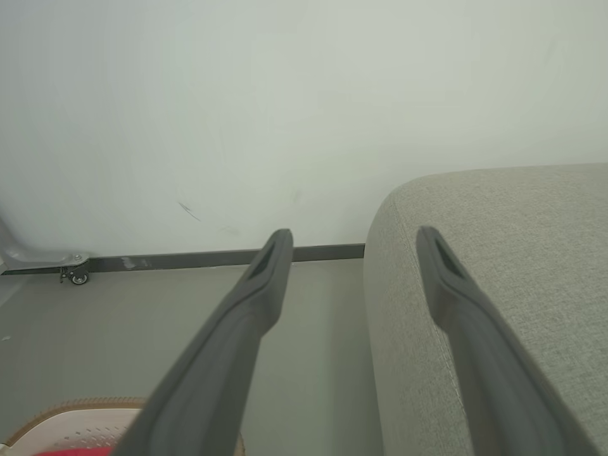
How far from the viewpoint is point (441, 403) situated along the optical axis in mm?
202

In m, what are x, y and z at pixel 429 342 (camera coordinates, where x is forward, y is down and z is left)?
(0.240, 0.093, -0.102)

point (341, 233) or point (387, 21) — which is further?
point (341, 233)

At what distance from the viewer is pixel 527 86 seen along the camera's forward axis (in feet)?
1.94

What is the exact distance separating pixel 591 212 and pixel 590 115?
0.51m

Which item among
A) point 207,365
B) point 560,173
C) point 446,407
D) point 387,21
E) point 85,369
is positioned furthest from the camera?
point 85,369

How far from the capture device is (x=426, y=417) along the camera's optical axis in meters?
0.21

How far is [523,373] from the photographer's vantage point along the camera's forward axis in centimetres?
5.5

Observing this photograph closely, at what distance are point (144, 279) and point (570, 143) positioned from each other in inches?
43.05

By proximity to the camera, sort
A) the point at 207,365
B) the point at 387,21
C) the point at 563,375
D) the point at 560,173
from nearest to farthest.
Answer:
the point at 207,365
the point at 563,375
the point at 560,173
the point at 387,21

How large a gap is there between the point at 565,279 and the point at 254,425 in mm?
502

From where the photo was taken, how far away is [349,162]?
28.03 inches

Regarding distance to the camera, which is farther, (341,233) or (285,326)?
(341,233)

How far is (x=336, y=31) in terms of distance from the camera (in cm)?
58.4

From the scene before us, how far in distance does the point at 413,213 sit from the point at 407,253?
63 millimetres

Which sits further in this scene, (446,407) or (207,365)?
(446,407)

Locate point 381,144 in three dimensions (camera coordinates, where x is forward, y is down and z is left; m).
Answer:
(0.685, -0.183, -0.171)

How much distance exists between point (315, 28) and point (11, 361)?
35.68 inches

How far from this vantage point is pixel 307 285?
2.583 feet

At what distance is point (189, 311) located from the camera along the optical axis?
0.75 meters

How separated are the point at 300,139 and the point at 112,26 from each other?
1.285 feet

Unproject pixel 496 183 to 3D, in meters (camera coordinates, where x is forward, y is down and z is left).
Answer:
(0.366, -0.056, -0.237)

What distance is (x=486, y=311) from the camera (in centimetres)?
7.0
